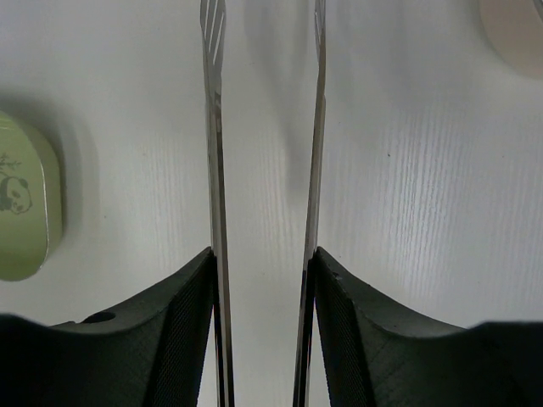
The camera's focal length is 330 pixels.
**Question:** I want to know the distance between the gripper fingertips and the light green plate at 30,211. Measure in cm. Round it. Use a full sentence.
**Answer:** The straight-line distance between the gripper tips and the light green plate at 30,211 is 26 centimeters.

